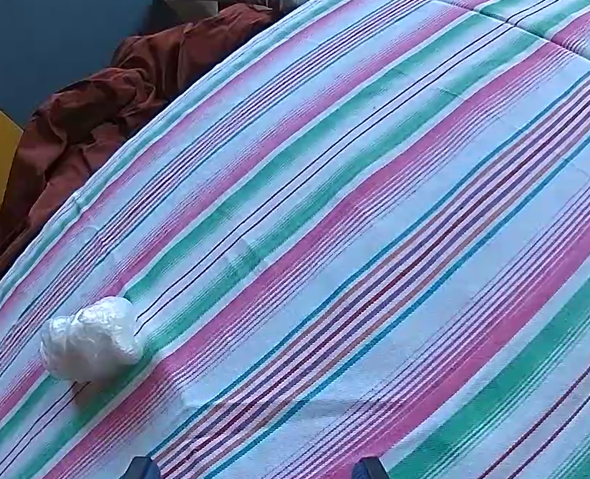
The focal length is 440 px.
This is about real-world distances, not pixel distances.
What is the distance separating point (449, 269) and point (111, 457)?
0.196 meters

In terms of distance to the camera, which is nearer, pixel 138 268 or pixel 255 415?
pixel 255 415

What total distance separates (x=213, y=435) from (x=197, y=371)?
3.6 centimetres

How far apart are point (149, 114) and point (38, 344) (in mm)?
334

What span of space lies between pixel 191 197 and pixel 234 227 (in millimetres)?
50

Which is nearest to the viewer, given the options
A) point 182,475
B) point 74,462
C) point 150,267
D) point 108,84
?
point 182,475

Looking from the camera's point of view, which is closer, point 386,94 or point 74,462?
point 74,462

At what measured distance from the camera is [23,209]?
1.497ft

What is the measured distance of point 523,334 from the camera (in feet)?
0.514

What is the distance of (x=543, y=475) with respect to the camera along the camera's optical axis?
122 mm

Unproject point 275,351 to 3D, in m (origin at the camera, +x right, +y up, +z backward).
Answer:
(-0.009, -0.052, -0.198)

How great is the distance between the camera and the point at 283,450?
0.168 m

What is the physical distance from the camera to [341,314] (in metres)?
0.194

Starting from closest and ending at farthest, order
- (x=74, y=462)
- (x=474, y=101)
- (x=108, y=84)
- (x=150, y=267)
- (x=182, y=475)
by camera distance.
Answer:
(x=182, y=475) < (x=74, y=462) < (x=474, y=101) < (x=150, y=267) < (x=108, y=84)

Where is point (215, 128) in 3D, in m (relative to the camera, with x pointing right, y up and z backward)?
(-0.057, 0.085, -0.322)

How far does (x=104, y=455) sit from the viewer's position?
0.201 metres

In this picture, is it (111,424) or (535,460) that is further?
(111,424)

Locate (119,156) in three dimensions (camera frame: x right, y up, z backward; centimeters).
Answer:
(-15.5, 8.2, -37.5)

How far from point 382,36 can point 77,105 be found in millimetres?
381

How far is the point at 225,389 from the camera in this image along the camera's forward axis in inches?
7.74

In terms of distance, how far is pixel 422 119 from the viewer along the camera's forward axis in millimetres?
246

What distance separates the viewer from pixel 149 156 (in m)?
0.341

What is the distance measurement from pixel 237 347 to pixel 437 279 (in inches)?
3.94
